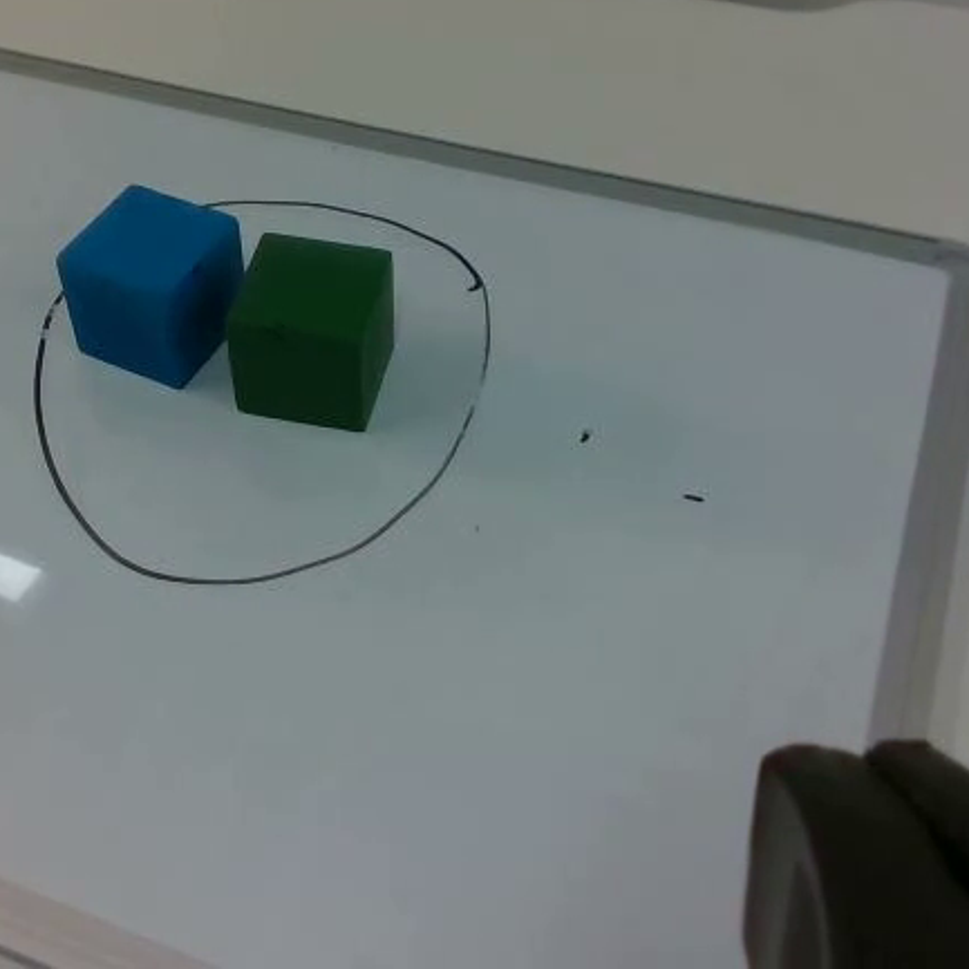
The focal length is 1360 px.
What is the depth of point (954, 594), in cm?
44.8
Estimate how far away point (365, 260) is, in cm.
48.6
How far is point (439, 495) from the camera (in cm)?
48.0
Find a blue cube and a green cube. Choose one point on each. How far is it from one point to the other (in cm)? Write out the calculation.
Blue cube: pixel (151, 285), depth ≈ 48.4 cm
Green cube: pixel (316, 327), depth ≈ 46.5 cm
Gap across the image ≈ 6.1 cm
Depth gap = 48.4 − 46.5 = 1.9 cm
Total distance = √(gap across the image² + depth gap²) = √(6.1² + 1.9²) = 6.4 cm
